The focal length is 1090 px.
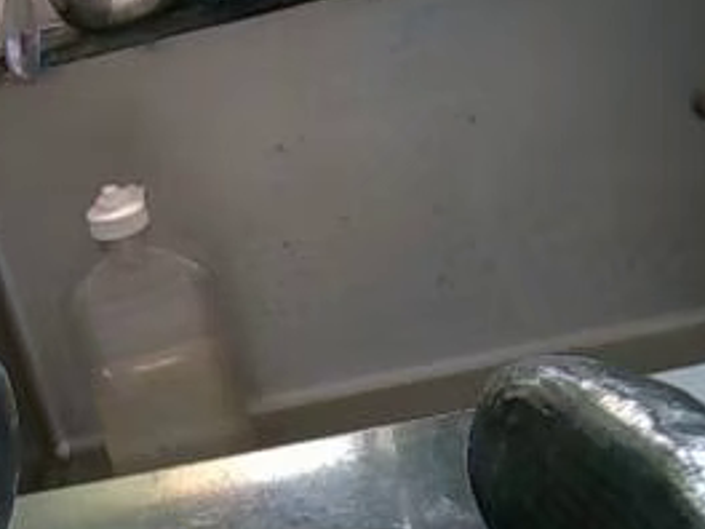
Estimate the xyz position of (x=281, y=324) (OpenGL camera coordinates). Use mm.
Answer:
(-40, -33, -589)

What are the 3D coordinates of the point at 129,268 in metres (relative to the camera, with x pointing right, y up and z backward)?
(-0.105, -0.002, -0.500)

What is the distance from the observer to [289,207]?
567 mm

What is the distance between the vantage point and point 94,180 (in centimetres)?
54.9

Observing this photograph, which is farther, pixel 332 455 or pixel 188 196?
pixel 188 196

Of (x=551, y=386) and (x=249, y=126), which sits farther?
(x=249, y=126)

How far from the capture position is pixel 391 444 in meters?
0.14

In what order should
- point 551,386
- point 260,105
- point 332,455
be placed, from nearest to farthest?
point 551,386 → point 332,455 → point 260,105

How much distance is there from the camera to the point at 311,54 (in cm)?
54.1

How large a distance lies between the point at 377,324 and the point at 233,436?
0.11 metres

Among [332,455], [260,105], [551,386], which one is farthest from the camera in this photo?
[260,105]

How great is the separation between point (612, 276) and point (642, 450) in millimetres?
532

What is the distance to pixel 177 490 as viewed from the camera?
5.14 inches

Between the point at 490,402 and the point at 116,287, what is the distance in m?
0.42

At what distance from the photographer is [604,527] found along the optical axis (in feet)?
0.26

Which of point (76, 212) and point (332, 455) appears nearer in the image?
point (332, 455)

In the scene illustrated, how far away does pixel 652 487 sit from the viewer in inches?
2.94

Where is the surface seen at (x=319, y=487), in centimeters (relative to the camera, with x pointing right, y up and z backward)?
(-0.4, -2.6, -12.8)

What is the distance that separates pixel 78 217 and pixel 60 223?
0.035 ft

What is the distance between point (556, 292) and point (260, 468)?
18.88 inches

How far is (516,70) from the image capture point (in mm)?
555

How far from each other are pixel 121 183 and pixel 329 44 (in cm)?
12.6

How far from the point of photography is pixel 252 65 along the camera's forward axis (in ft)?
1.77
